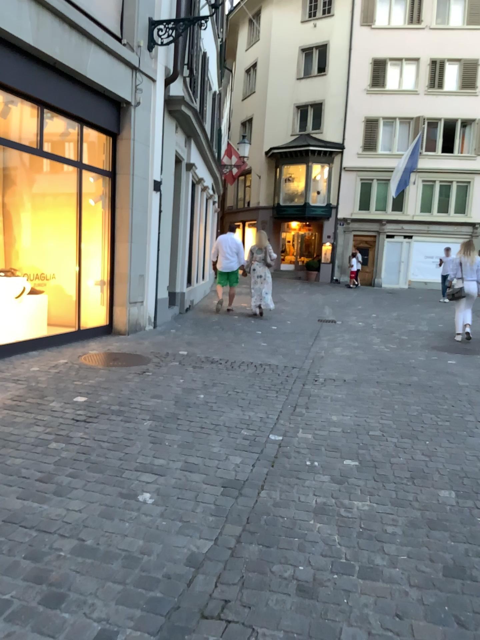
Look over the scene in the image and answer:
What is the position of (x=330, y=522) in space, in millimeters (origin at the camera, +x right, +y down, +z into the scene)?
(434, 1000, 2547)

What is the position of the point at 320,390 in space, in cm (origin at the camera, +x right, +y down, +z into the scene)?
(75, 72, 497)

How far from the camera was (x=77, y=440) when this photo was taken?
134 inches

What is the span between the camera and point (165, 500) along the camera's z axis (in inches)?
106

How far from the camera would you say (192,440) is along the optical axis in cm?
355

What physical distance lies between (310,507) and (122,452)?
1214mm

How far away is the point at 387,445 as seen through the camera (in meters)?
3.60

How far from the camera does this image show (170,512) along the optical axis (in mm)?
2580

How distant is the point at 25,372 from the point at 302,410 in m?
2.54

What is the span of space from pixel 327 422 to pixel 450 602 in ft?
6.85

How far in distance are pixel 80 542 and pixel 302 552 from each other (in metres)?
0.95

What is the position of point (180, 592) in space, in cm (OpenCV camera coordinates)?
(-22, 105, 201)

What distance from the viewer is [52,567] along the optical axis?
2094 mm

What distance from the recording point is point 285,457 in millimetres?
3346

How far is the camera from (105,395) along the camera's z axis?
439cm

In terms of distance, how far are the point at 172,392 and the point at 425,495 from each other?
2.38 m

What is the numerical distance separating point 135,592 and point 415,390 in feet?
11.9

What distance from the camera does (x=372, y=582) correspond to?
2.09 metres
